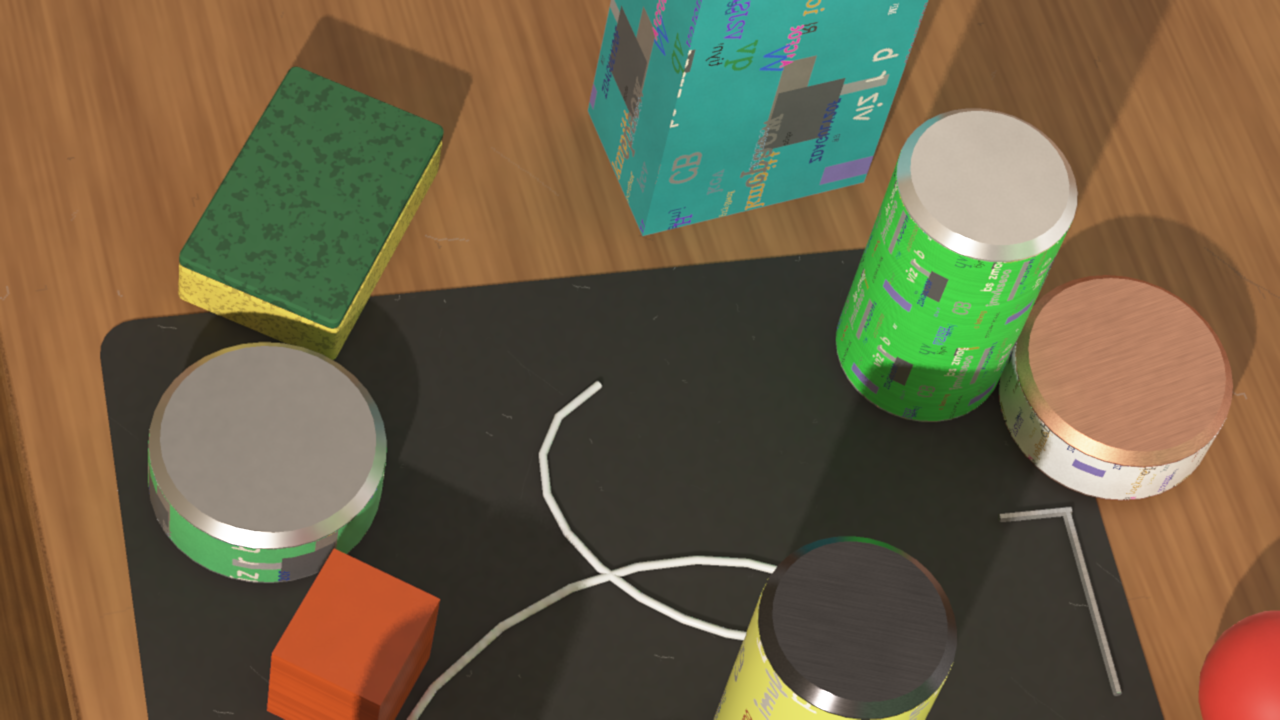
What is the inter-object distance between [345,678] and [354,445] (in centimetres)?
9.8

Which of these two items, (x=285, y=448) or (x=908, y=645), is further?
(x=285, y=448)

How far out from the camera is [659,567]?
3.731 feet

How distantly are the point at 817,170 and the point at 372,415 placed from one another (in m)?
0.22

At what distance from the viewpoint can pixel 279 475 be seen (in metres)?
1.10

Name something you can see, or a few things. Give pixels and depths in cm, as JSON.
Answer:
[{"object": "sponge", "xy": [310, 212], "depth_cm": 116.3}, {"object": "hex key", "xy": [1084, 579], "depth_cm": 115.8}]

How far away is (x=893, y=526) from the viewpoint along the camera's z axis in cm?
116.2

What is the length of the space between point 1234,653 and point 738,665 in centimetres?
19.2

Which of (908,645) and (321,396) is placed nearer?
(908,645)

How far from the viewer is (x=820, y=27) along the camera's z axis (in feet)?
3.71

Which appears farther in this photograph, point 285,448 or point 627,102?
point 627,102

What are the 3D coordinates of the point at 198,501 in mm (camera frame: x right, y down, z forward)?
(-156, 50, 1088)

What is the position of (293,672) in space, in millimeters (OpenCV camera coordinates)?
(-118, 107, 1053)

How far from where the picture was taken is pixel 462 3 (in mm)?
1263

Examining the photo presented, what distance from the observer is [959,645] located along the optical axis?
1140mm

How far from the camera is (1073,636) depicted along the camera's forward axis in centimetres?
114.8

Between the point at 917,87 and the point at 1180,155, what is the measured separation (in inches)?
4.42

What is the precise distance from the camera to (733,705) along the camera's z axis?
1.04 meters
